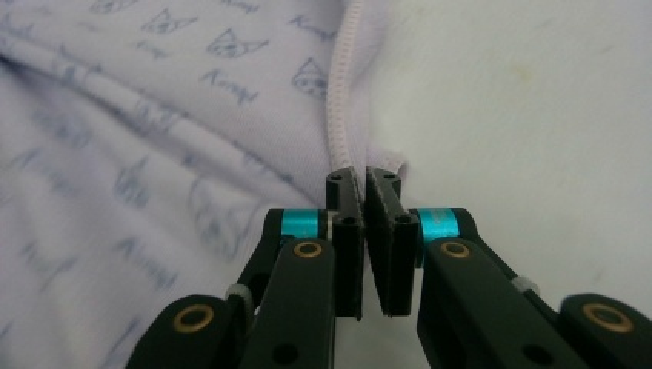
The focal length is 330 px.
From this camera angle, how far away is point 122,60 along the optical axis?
16.7 cm

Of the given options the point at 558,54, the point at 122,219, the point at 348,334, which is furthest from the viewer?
the point at 558,54

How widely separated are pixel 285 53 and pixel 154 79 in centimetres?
6.4

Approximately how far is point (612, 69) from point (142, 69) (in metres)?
0.210

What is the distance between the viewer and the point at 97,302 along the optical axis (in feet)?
0.337

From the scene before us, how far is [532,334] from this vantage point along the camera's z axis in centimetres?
4.9

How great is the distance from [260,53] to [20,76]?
12.9 centimetres

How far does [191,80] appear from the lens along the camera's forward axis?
0.153 metres

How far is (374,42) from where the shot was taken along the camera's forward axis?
0.504ft

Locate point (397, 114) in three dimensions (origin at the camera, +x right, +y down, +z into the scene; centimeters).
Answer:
(3.1, -3.0, 14.1)

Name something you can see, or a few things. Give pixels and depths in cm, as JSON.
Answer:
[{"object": "cloth", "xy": [192, 116], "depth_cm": 14.2}]

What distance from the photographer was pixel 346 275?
0.270 ft

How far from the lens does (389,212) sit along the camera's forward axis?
8.0cm

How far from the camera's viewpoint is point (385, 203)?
84 mm

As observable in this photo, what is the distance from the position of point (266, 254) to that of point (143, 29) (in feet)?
0.537

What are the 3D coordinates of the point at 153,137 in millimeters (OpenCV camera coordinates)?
(-72, -20, 139)

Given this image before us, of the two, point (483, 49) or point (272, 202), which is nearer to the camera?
point (272, 202)
